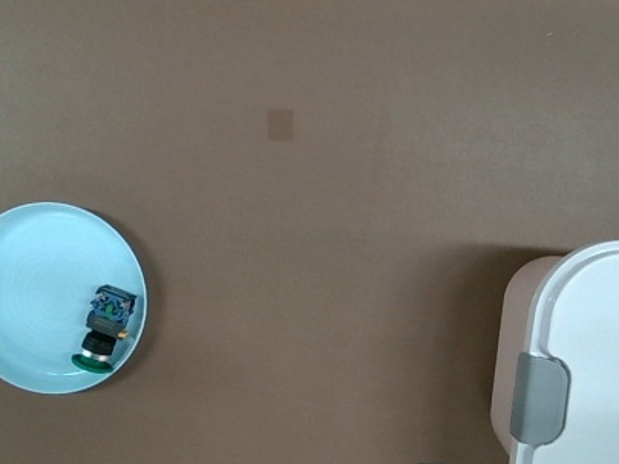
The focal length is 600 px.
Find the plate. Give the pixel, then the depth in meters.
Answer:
[19, 294], 0.567 meters

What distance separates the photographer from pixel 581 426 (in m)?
0.438

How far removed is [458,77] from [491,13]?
6.6 cm

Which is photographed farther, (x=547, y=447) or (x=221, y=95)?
(x=221, y=95)

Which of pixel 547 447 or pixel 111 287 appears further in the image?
pixel 111 287

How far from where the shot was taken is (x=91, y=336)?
21.35 inches

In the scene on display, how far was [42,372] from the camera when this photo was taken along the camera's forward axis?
0.568m

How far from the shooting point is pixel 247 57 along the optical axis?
56.5cm

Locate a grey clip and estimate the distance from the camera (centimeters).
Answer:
[543,400], 43.3 centimeters

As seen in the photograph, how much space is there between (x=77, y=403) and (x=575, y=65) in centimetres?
58.4

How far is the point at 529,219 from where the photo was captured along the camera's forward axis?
0.581m

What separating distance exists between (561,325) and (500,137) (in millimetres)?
214

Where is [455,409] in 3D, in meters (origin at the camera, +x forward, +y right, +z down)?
(0.588, 0.145, 0.176)

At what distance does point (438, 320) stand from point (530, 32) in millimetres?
286

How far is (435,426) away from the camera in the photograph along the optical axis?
1.931 ft

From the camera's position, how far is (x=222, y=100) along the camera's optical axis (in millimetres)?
567

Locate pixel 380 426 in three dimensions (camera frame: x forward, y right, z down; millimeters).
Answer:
(587, 71, 194)

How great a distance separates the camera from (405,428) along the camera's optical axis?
1.928ft
